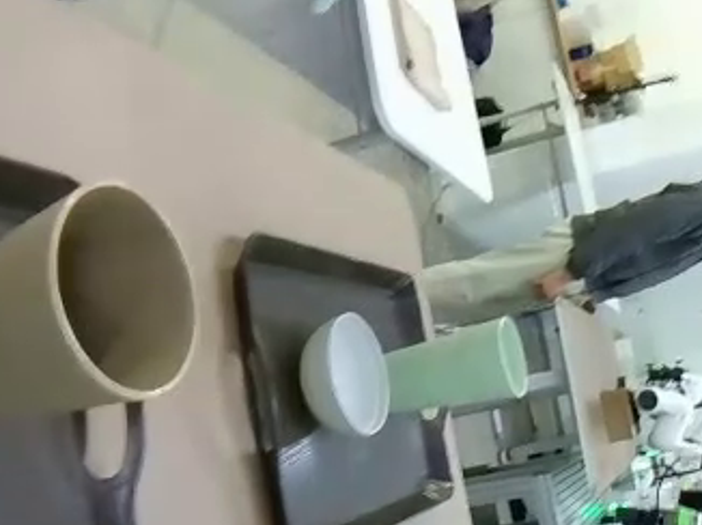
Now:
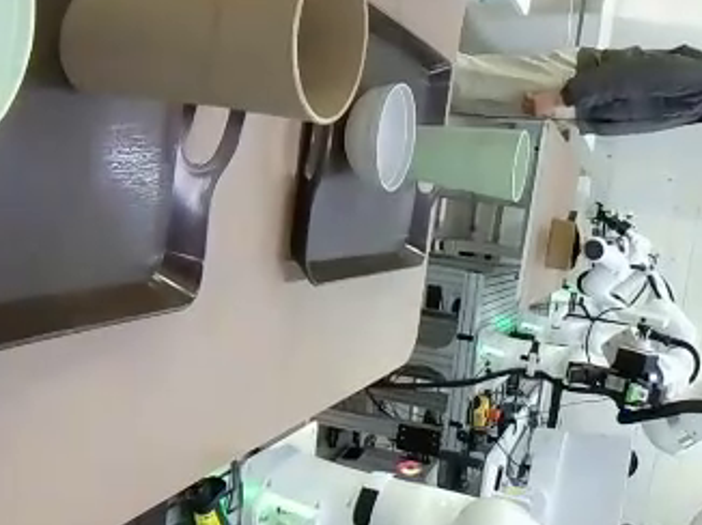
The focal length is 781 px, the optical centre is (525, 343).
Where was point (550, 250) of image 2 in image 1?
[609, 424]
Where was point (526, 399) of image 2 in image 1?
out of view
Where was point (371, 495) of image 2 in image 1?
out of view
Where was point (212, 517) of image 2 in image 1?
out of view
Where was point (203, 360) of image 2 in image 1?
out of view
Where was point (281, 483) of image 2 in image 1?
out of view
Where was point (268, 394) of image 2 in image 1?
out of view
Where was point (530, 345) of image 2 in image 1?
out of view
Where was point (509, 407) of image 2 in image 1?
out of view
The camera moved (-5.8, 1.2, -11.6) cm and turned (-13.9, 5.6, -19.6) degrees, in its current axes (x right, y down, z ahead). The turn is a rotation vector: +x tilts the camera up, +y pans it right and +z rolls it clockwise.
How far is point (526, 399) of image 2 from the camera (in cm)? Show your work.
Same point in image 1: out of view, so can't triangulate
Depth ≈ 309.4 cm
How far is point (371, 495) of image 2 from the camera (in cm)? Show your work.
Same point in image 1: out of view, so can't triangulate
Depth ≈ 103.9 cm
